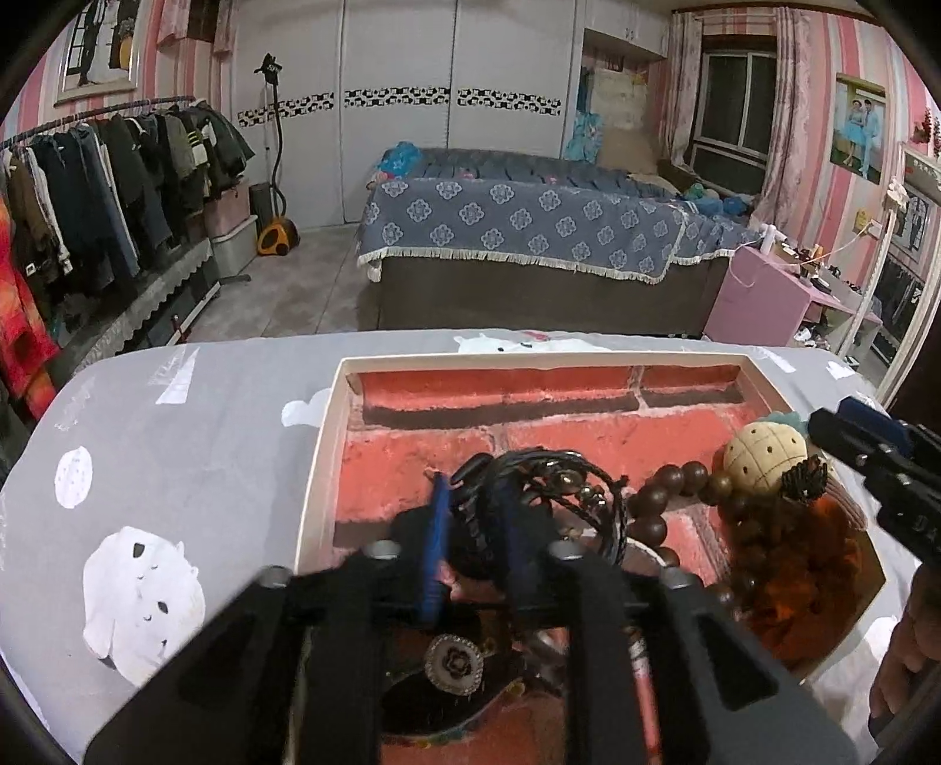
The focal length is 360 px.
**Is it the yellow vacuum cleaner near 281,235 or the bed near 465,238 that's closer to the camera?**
bed

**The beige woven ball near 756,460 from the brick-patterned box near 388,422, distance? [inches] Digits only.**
9.0

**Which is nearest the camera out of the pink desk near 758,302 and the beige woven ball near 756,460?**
beige woven ball

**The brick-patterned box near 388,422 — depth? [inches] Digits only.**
8.7

